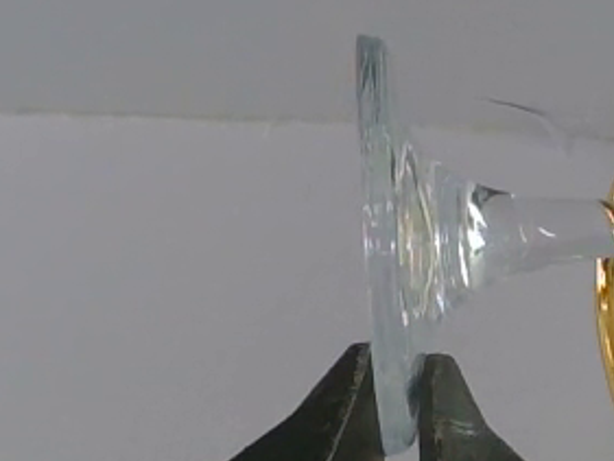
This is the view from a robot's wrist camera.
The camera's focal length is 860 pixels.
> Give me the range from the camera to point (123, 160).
51.1 centimeters
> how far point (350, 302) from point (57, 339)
15.8 centimeters
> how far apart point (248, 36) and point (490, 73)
13.6 centimeters
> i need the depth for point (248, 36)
45.0 centimeters
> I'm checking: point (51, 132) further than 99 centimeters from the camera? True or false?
False
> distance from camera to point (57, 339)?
47.4 centimeters
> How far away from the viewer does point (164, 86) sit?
49.2 centimeters
